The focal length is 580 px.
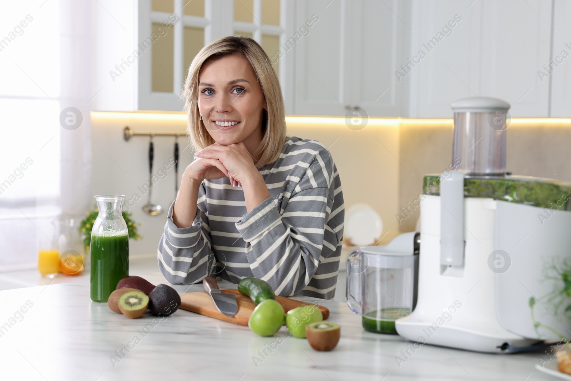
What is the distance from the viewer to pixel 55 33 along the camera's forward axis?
2.29 m

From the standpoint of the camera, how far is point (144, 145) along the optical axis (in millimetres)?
2680

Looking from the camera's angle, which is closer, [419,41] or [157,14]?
[157,14]

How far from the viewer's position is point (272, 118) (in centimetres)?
156

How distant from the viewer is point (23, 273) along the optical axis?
7.34 feet

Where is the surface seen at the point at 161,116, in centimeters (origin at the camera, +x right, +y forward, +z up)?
(-58, 270, 34)

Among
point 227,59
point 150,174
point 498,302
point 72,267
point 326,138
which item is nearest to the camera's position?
point 498,302

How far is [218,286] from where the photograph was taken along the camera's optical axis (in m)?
1.34

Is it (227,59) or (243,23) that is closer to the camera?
(227,59)

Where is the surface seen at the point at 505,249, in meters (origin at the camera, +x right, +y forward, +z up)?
(0.32, 0.86, -0.09)

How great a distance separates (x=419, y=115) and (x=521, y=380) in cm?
246

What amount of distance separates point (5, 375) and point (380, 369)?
0.52 m

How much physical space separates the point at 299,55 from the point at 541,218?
2.08 m

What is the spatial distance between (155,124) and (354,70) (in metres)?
1.05

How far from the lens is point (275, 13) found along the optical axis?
2.67 meters

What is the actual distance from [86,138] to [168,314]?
1498 mm

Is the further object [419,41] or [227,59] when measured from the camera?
[419,41]

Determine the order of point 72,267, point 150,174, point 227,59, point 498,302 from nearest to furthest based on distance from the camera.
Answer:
point 498,302, point 227,59, point 72,267, point 150,174

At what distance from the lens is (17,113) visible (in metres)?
2.23

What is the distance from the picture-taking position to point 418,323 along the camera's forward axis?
3.00ft

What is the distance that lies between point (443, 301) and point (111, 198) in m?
0.66

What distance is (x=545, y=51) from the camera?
8.18 feet

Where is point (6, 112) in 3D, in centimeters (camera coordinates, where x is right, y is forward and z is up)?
(-106, 221, 30)
